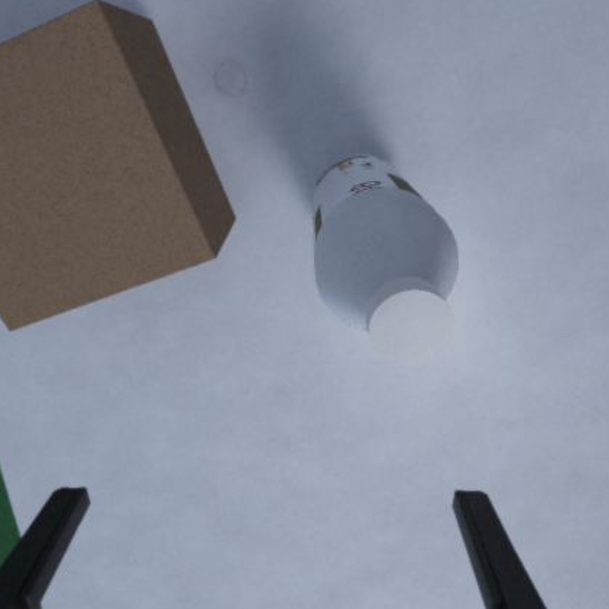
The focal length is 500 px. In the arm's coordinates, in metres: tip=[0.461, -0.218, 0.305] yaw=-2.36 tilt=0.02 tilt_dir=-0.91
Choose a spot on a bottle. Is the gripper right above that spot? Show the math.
Bottle: pixel (386, 257)
Spot straight below the gripper: (294, 230)
Gap right in the image ~ 0.040 m
Gap up in the image ~ 0.038 m, ignoring height (the point only appears below the landing spot because of the viewpoint)
Image right, in the arm's axes = (cos(yaw), sin(yaw)) = (cos(-2.36), sin(-2.36)) = (-0.710, -0.704)
Image up, in the arm's axes = (-sin(yaw), cos(yaw)) = (0.704, -0.710)
Move = gap right * image right + gap up * image up = 0.040 * (-0.710, -0.704) + 0.038 * (0.704, -0.710) = (-0.002, -0.055) m
Target = tip + move = (0.461, -0.218) + (-0.002, -0.055) = (0.459, -0.273) m
Distance to move = sqrt((-0.002)**2 + (-0.055)**2) = 0.055 m
Lined up (within 0.02 m)? 0.055 >= 0.02, so no
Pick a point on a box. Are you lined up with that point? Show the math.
Box: pixel (63, 164)
Spot straight below the gripper: (294, 230)
Gap right in the image ~ -0.118 m
Gap up in the image ~ 0.060 m
Image right, in the arm's axes = (cos(yaw), sin(yaw)) = (cos(-2.36), sin(-2.36)) = (-0.710, -0.704)
Image up, in the arm's axes = (-sin(yaw), cos(yaw)) = (0.704, -0.710)
Move = gap right * image right + gap up * image up = -0.118 * (-0.710, -0.704) + 0.060 * (0.704, -0.710) = (0.126, 0.040) m
Target = tip + move = (0.461, -0.218) + (0.126, 0.040) = (0.587, -0.178) m
Distance to move = sqrt(0.126**2 + 0.040**2) = 0.132 m
Lined up (within 0.02 m)? 0.132 >= 0.02, so no
